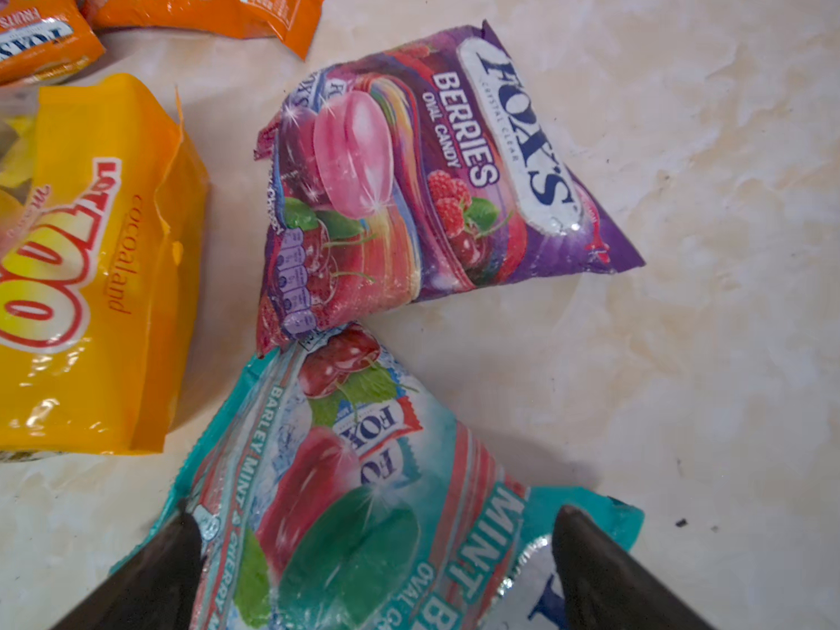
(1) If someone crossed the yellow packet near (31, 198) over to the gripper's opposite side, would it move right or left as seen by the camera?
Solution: right
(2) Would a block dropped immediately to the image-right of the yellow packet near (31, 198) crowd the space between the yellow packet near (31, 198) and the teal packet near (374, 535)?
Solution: yes
